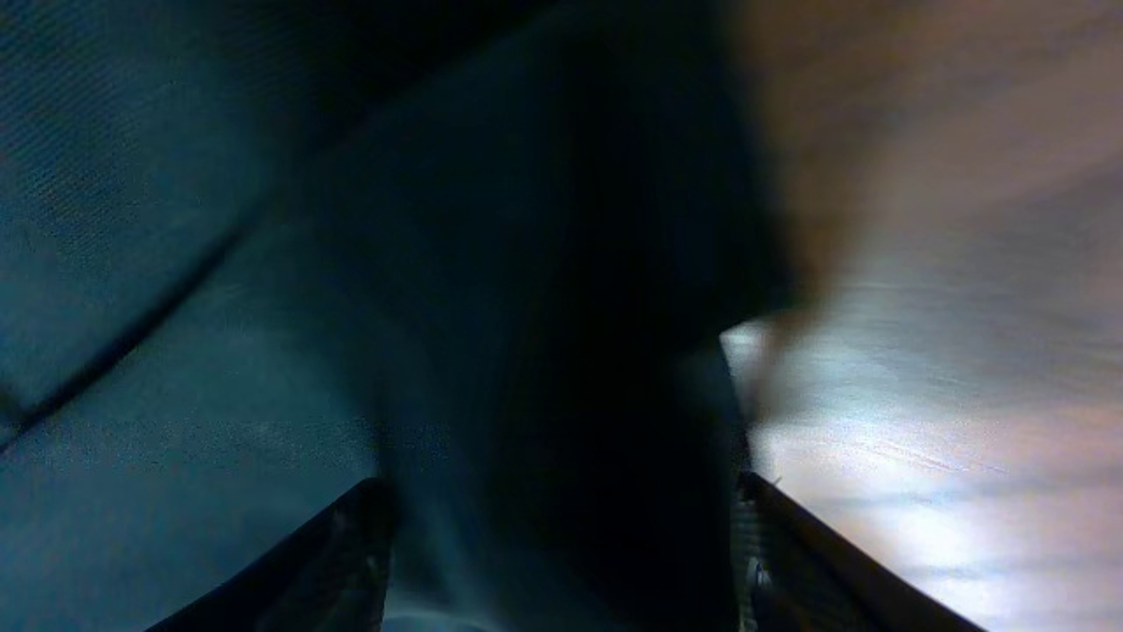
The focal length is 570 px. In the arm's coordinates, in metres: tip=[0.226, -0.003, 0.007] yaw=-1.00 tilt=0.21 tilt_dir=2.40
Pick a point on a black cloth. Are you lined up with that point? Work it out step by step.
Black cloth: pixel (388, 237)
Where the gripper would land: (577, 442)
Offset right in the picture ≈ -0.034 m
Offset up in the picture ≈ 0.041 m
Picture right, in the arm's axes = (cos(yaw), sin(yaw)) = (cos(-1.00), sin(-1.00)) = (0.540, -0.841)
Picture up, in the arm's axes = (-sin(yaw), cos(yaw)) = (0.841, 0.540)
Move = offset right * picture right + offset up * picture up = -0.034 * (0.540, -0.841) + 0.041 * (0.841, 0.540) = (0.016, 0.051) m
Target = tip + move = (0.226, -0.003) + (0.016, 0.051) = (0.242, 0.048) m
Distance to move = sqrt(0.016^2 + 0.051^2) = 0.053 m
Lined up (within 0.02 m)? 0.053 >= 0.02, so no
